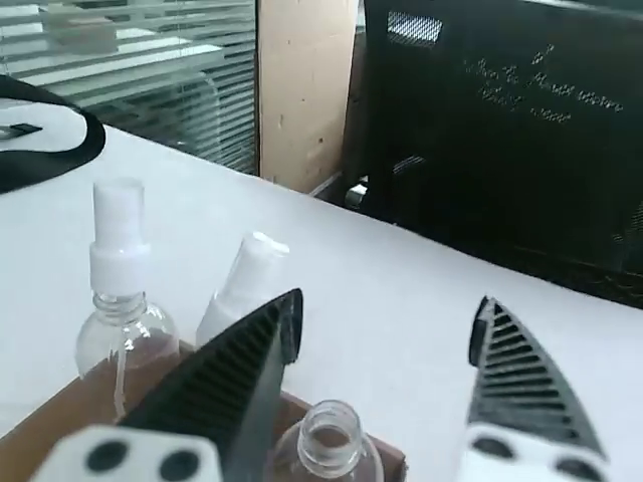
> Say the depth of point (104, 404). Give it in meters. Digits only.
0.200
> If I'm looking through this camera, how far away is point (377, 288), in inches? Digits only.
14.7
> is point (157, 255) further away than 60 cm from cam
No.
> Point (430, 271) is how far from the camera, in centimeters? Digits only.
39.7
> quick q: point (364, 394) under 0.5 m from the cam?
Yes.
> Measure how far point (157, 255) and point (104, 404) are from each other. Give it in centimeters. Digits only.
20.9
